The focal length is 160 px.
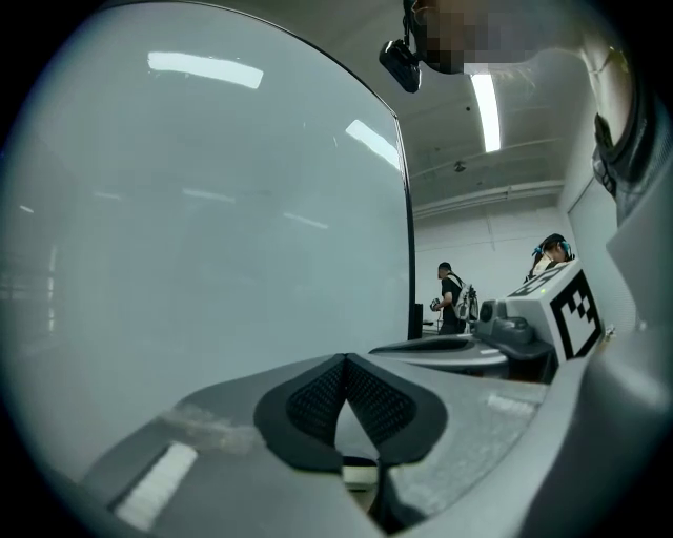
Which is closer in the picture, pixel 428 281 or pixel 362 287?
pixel 362 287

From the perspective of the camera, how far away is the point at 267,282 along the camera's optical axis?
12.7cm

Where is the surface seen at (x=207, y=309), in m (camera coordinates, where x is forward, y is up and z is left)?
(0.097, -0.029, 0.096)

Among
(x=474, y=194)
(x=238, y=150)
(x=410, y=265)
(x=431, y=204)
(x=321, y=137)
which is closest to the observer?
(x=238, y=150)

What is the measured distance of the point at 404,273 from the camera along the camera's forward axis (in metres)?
0.258

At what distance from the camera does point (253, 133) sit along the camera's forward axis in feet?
0.384

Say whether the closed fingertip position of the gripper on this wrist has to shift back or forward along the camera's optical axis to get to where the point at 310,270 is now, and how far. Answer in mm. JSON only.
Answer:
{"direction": "forward", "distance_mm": 43}

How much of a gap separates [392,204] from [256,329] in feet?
0.866

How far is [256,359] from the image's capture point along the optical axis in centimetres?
11.5

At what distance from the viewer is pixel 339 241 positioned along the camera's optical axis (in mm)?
177

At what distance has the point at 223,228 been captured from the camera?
0.348 feet

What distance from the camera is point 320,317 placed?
0.157 m

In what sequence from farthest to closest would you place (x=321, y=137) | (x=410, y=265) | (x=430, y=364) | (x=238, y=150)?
(x=410, y=265), (x=321, y=137), (x=238, y=150), (x=430, y=364)

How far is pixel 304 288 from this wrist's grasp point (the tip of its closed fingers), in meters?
0.065

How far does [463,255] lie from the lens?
8.309 ft

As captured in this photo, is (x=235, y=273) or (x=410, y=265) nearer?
(x=235, y=273)

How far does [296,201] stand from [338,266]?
81 mm

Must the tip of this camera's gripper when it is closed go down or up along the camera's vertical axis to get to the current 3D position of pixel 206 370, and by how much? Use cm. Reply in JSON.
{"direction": "down", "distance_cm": 2.5}

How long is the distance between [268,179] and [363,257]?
0.138 m

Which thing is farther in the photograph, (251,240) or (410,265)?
(410,265)

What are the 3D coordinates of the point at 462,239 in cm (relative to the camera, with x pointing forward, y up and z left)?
(257.6, 59.7, -241.0)

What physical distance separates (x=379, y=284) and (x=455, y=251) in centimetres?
331.1

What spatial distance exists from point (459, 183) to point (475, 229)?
3.059 ft

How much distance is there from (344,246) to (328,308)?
7.2 centimetres

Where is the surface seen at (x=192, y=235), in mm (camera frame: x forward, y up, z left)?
(92, 25, 106)

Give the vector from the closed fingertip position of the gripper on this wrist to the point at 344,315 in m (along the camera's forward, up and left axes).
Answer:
(0.066, 0.001, 0.000)

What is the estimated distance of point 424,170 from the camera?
2500 mm
